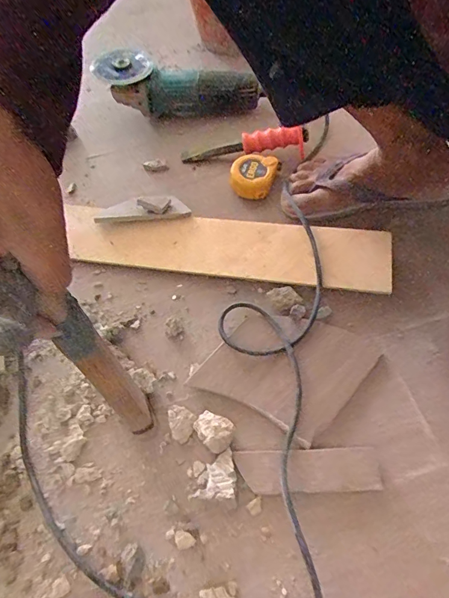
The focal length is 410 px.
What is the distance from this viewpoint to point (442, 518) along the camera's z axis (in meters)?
0.397

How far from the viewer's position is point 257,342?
0.482 m

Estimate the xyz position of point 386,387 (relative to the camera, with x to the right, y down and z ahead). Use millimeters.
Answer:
(183, 100, 458)

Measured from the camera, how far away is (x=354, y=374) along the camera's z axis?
0.463 m

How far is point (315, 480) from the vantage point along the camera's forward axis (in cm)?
40.6

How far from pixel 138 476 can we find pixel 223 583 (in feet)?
0.424

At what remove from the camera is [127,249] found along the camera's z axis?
0.551m

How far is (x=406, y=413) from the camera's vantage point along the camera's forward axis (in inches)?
17.58

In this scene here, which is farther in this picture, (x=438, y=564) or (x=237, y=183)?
(x=237, y=183)

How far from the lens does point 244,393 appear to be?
0.460 meters

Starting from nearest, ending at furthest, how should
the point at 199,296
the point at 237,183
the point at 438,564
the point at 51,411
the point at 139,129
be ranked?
the point at 438,564, the point at 51,411, the point at 199,296, the point at 237,183, the point at 139,129

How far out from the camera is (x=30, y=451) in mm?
439

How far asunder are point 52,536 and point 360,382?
0.356m

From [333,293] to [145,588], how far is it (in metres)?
0.364

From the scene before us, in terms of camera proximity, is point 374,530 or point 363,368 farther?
point 363,368

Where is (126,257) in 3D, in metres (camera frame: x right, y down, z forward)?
(-0.132, -0.057, 0.548)

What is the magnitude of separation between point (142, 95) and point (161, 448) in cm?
54.9

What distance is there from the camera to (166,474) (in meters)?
0.428

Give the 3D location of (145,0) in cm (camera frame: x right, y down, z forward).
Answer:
(-13.5, -51.3, 69.6)

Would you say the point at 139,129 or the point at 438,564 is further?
the point at 139,129

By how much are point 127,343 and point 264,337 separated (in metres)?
0.166

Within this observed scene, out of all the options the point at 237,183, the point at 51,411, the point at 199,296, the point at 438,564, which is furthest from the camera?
the point at 237,183

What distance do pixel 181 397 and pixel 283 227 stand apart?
26.3 cm
